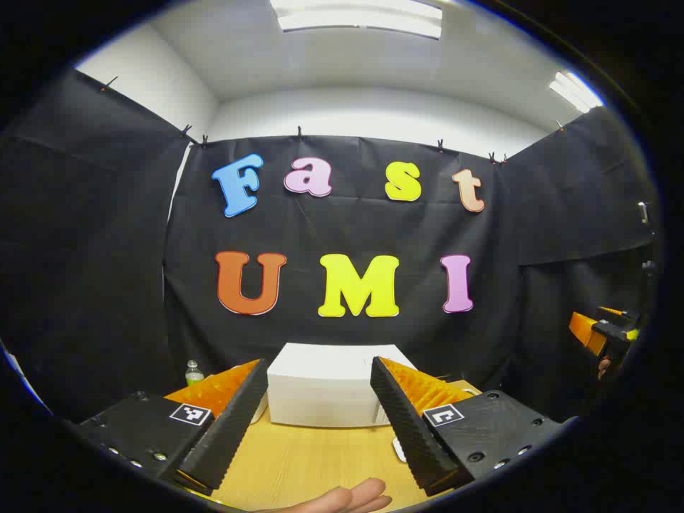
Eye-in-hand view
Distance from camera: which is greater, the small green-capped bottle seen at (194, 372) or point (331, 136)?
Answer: point (331, 136)
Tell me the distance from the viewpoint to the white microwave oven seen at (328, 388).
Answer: 0.490 meters
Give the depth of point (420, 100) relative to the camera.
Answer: 1.624 meters
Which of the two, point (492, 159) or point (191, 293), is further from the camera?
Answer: point (492, 159)
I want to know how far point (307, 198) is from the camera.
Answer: 0.993 meters
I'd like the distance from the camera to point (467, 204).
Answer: 1.047 meters
